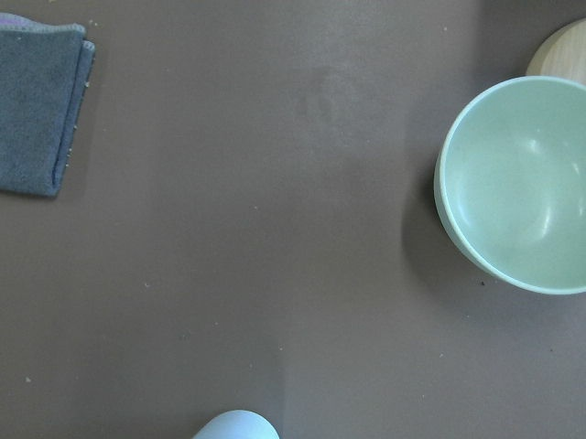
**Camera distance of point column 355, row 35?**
Its depth is about 324 mm.

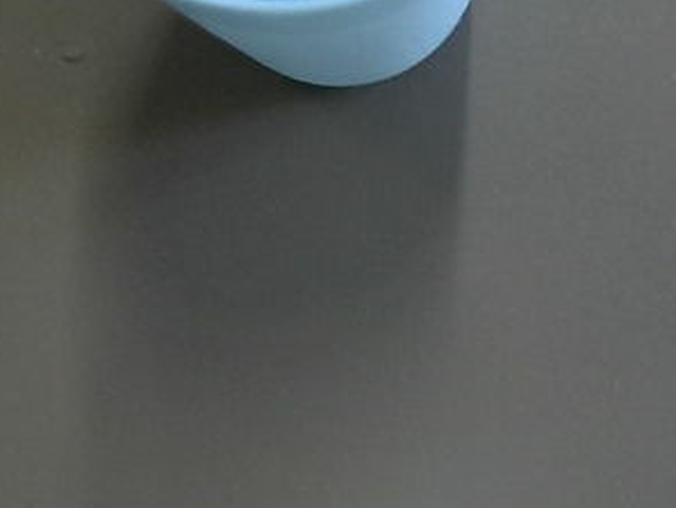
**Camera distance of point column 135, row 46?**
Its depth is about 230 mm.

